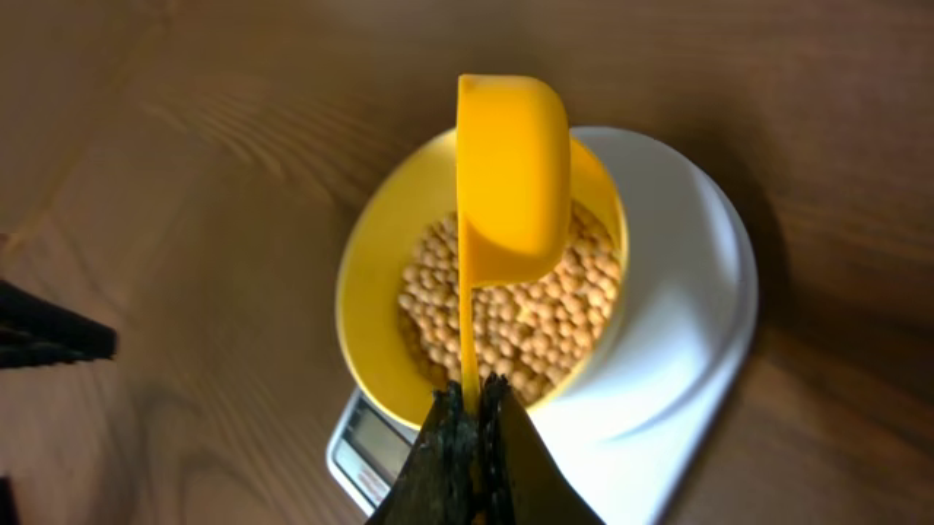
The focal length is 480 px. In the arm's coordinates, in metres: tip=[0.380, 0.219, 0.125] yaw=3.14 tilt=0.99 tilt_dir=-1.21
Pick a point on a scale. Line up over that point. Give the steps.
Scale: pixel (623, 423)
Going straight down, the gripper lands at: (598, 467)
Gap right in the picture ≈ 0.014 m
Gap up in the picture ≈ 0.014 m
Picture right, in the arm's axes = (cos(yaw), sin(yaw)) = (cos(3.14), sin(3.14)) = (-1.000, 0.002)
Picture up, in the arm's axes = (-sin(yaw), cos(yaw)) = (-0.002, -1.000)
Move = gap right × picture right + gap up × picture up = 0.014 × (-1.000, 0.002) + 0.014 × (-0.002, -1.000) = (-0.014, -0.014) m
New position = tip + move = (0.380, 0.219) + (-0.014, -0.014) = (0.366, 0.205) m
Distance to move = √((-0.014)² + (-0.014)²) = 0.01980 m
Lined up already (within 0.02 m)? 0.01980 < 0.02, so yes
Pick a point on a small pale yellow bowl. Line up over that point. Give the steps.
Small pale yellow bowl: pixel (413, 199)
Going straight down, the gripper lands at: (598, 467)
Gap right in the picture ≈ -0.055 m
Gap up in the picture ≈ 0.108 m
Picture right, in the arm's axes = (cos(yaw), sin(yaw)) = (cos(3.14), sin(3.14)) = (-1.000, 0.002)
Picture up, in the arm's axes = (-sin(yaw), cos(yaw)) = (-0.002, -1.000)
Move = gap right × picture right + gap up × picture up = -0.055 × (-1.000, 0.002) + 0.108 × (-0.002, -1.000) = (0.055, -0.108) m
New position = tip + move = (0.380, 0.219) + (0.055, -0.108) = (0.435, 0.111) m
Distance to move = √(0.055² + (-0.108)²) = 0.121 m
Lined up already (within 0.02 m)? 0.121 ≥ 0.02, so no
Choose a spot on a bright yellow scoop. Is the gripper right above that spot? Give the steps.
Bright yellow scoop: pixel (514, 137)
Going straight down, the gripper lands at: (598, 467)
Gap right in the picture ≈ 0.016 m, after correcting for the viewing angle (in raw pixels, the point is left of the landing spot)
Gap up in the picture ≈ 0.067 m
Picture right, in the arm's axes = (cos(yaw), sin(yaw)) = (cos(3.14), sin(3.14)) = (-1.000, 0.002)
Picture up, in the arm's axes = (-sin(yaw), cos(yaw)) = (-0.002, -1.000)
Move = gap right × picture right + gap up × picture up = 0.016 × (-1.000, 0.002) + 0.067 × (-0.002, -1.000) = (-0.016, -0.067) m
New position = tip + move = (0.380, 0.219) + (-0.016, -0.067) = (0.364, 0.152) m
Distance to move = √((-0.016)² + (-0.067)²) = 0.069 m
Lined up (within 0.02 m)? 0.069 ≥ 0.02, so no
